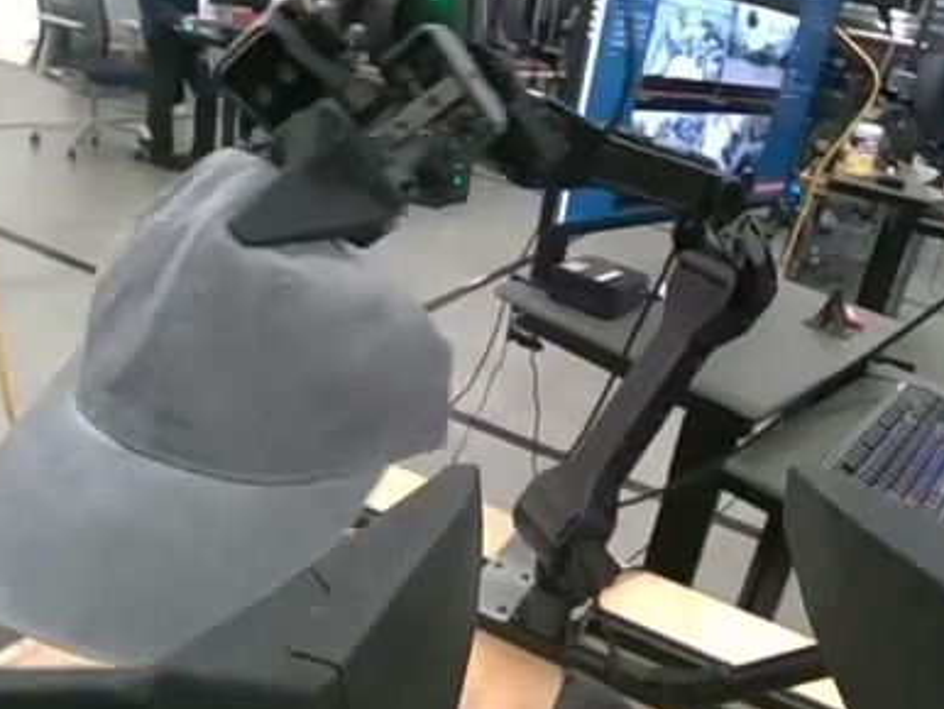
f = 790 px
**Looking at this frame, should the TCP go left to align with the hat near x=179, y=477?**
Yes

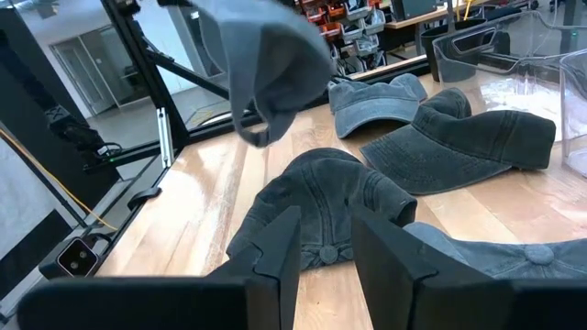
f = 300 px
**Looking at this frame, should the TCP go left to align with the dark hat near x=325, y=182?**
No

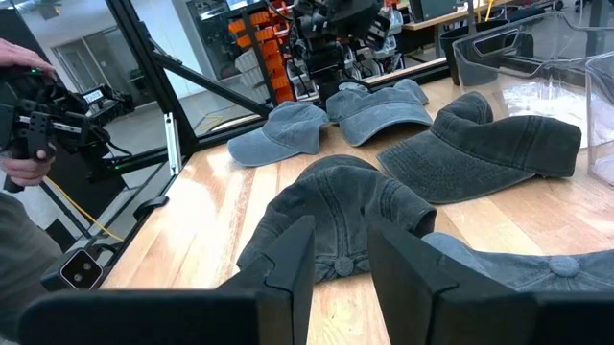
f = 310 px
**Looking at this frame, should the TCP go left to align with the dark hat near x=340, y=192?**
No

